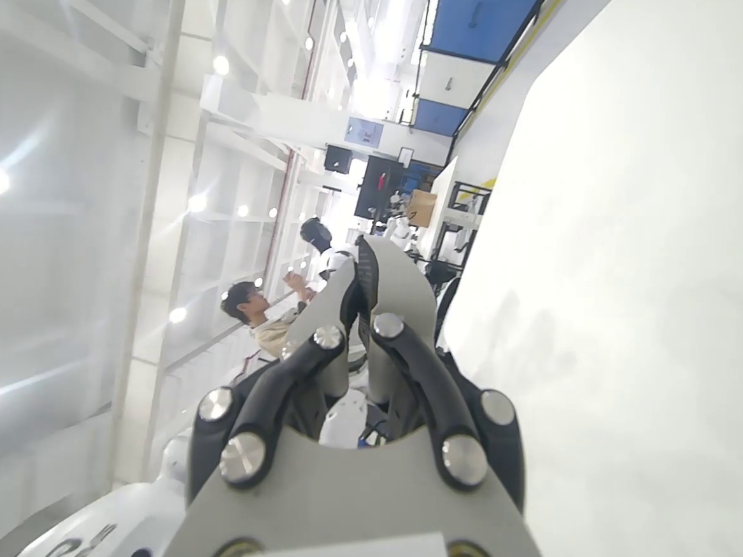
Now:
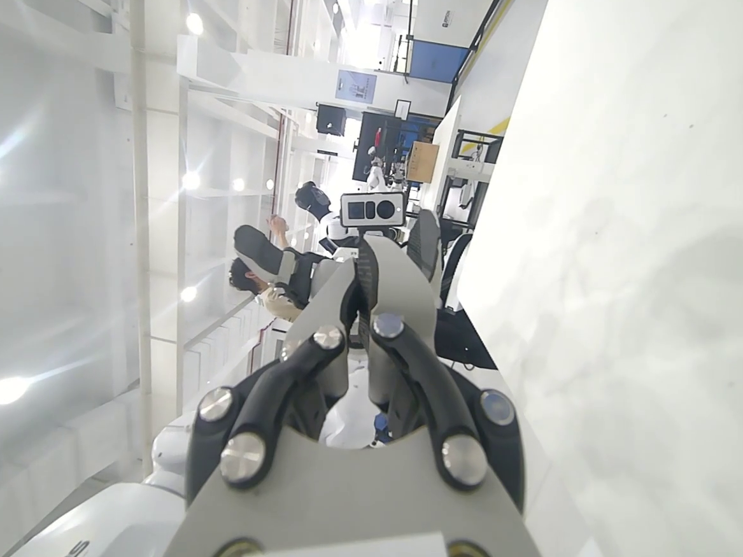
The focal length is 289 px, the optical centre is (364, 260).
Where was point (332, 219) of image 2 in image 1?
[333, 255]
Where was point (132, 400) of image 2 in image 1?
[101, 424]
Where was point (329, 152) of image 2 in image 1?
[333, 188]
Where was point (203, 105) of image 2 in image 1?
[219, 137]
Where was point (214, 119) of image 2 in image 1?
[227, 149]
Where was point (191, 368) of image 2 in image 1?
[169, 393]
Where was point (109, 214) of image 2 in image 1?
[112, 229]
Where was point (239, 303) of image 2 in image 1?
[227, 329]
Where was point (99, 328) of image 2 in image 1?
[81, 342]
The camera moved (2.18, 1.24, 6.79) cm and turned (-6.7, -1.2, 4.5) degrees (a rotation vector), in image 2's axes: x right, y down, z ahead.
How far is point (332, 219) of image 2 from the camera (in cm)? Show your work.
Same point in image 1: (333, 255)
Lens distortion: small
Without the rotation = (333, 255) rotated by (6.7, 1.2, -4.5) degrees = (337, 223)
Parallax in x = 337 - 332 = 5 px, too small to triangulate
Estimated depth: about 167.5 cm
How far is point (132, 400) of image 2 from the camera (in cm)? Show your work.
Same point in image 1: (101, 424)
Lens distortion: too large to triangulate
Estimated depth: about 367.2 cm
